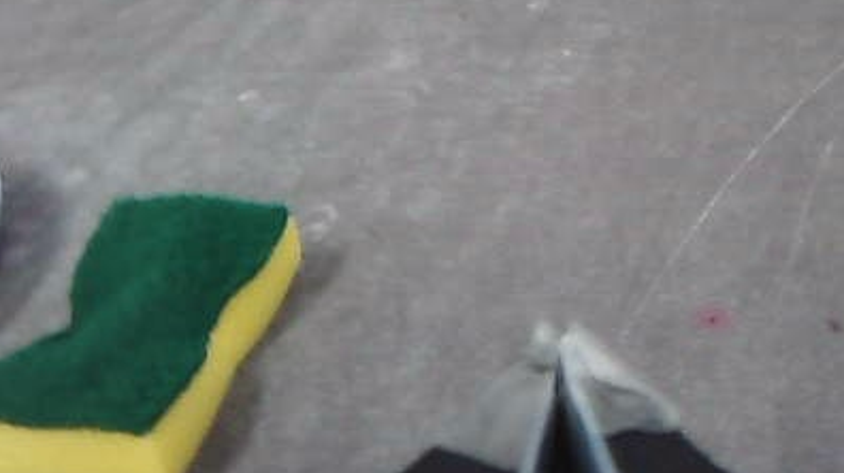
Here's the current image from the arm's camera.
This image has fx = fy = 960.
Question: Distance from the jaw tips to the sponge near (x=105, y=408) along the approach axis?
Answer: Roughly 10.6 cm ahead of the tips.

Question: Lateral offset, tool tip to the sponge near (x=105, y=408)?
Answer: 12.3 cm to the left, more or less.

